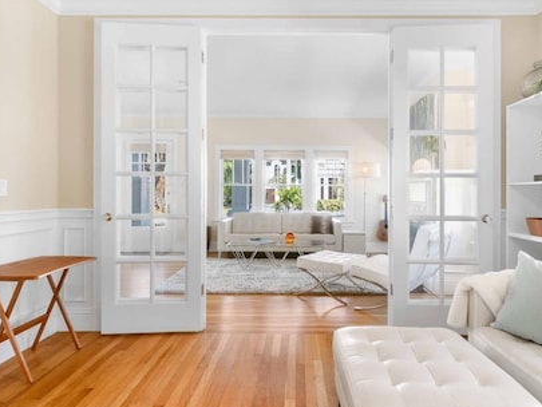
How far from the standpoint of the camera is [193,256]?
11.0 ft

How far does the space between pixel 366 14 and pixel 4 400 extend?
11.2 ft

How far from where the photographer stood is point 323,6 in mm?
3189

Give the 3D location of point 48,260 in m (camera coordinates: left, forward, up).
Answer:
(1.49, 3.02, -0.38)

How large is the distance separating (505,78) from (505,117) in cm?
31

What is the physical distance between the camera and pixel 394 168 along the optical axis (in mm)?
3171

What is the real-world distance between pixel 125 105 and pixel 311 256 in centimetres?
235

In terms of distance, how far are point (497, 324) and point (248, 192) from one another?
20.1 ft

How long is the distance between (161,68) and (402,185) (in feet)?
6.89

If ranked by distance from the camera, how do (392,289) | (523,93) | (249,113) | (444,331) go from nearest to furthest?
(444,331), (523,93), (392,289), (249,113)

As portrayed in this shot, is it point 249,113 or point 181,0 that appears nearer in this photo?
point 181,0

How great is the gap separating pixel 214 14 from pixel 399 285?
2.57m

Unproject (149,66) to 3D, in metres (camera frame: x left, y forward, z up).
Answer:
(0.97, 3.43, 1.11)

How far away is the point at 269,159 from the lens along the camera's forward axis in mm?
7927

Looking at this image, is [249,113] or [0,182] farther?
[249,113]

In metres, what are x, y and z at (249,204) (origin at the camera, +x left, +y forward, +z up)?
(0.38, 7.97, 0.00)

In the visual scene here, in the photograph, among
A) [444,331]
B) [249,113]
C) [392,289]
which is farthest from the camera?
[249,113]

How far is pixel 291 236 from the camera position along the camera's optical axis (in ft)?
21.2

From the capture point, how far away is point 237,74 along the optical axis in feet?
19.8

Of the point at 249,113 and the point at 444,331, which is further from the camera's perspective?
the point at 249,113

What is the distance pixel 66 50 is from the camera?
11.3 feet

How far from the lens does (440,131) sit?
3079mm

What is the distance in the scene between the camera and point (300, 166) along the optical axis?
26.0 feet
